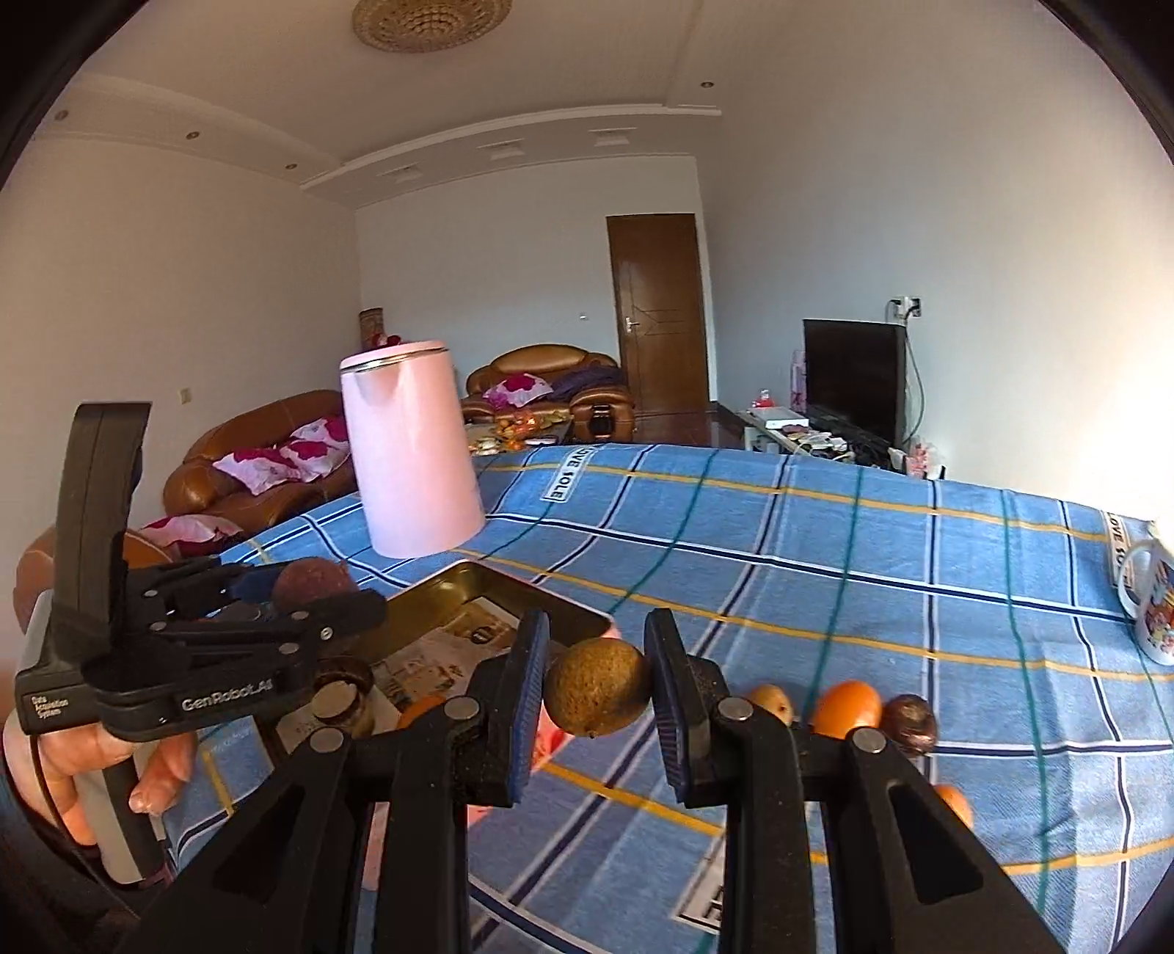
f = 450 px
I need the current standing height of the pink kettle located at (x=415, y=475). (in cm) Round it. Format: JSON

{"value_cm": 19}

